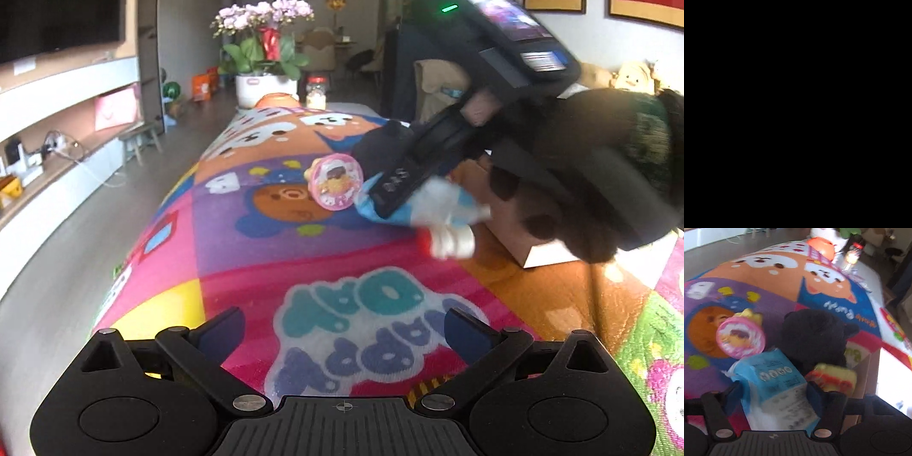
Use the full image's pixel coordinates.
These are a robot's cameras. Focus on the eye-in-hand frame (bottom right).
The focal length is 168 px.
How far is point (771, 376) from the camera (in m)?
0.123
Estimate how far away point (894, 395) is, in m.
0.197
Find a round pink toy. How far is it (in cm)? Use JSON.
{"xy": [741, 337], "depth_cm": 17.8}
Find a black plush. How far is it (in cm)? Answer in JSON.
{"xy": [814, 337], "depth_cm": 17.2}
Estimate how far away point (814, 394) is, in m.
0.105
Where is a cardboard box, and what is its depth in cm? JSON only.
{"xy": [905, 393], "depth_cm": 18.5}
